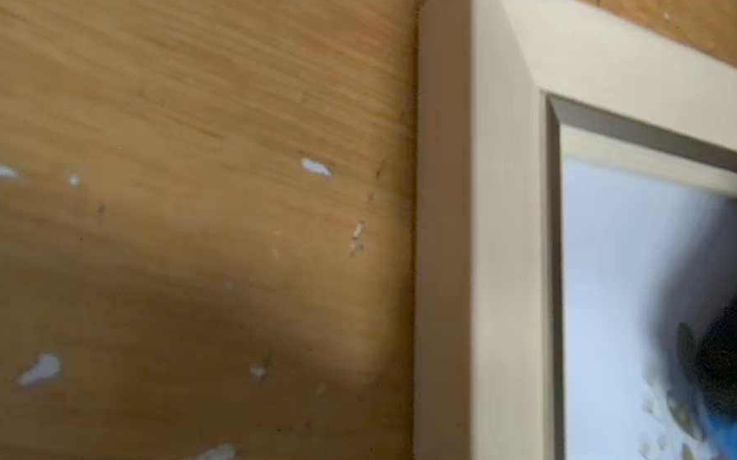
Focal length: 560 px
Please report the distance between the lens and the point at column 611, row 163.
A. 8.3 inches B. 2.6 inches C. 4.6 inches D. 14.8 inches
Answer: C
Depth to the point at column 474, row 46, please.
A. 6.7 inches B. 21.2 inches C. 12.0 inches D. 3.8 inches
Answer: D
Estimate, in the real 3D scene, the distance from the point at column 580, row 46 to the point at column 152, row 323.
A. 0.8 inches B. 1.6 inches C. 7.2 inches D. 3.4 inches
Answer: D
